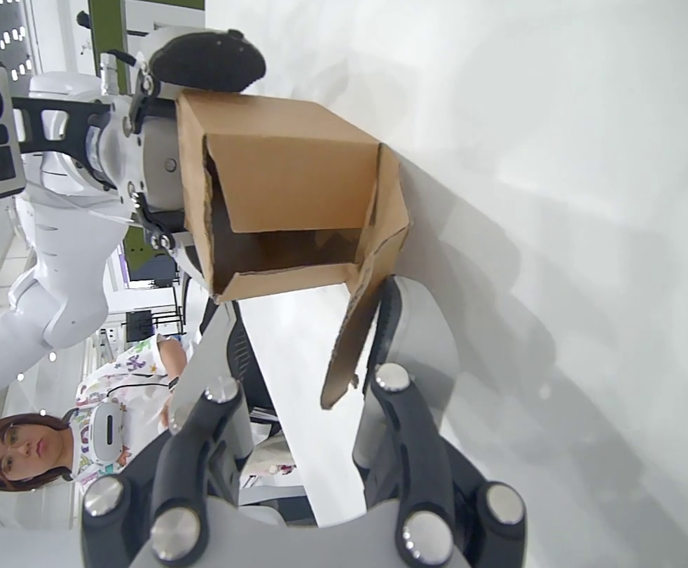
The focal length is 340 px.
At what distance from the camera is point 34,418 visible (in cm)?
76.2

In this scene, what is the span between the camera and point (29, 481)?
0.696 m

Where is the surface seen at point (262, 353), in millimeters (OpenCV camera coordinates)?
(-106, 87, 418)

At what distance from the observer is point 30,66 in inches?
164.42

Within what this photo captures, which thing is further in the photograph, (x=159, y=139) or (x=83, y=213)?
(x=83, y=213)

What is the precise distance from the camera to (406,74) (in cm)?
13.7

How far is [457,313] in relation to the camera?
0.129 meters

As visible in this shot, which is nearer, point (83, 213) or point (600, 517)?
point (600, 517)

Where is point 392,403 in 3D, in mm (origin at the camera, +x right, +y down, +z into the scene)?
(11, 27, 77)

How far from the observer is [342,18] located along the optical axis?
0.562 ft

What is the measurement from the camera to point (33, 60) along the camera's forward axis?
4122 mm

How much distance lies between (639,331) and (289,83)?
9.67 inches

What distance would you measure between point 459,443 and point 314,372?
160mm

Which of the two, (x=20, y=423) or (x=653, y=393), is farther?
(x=20, y=423)

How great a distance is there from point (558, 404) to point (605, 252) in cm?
4.6

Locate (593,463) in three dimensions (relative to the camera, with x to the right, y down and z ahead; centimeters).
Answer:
(7.0, 5.0, 9.0)

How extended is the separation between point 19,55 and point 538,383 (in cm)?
689.4

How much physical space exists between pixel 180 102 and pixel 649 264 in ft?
0.643

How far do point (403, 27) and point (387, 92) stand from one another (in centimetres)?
2.4

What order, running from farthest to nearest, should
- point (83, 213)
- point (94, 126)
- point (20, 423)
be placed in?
point (20, 423)
point (83, 213)
point (94, 126)

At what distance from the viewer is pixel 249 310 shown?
17.37 inches

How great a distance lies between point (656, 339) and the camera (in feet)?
0.249

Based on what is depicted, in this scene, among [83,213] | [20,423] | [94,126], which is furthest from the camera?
[20,423]
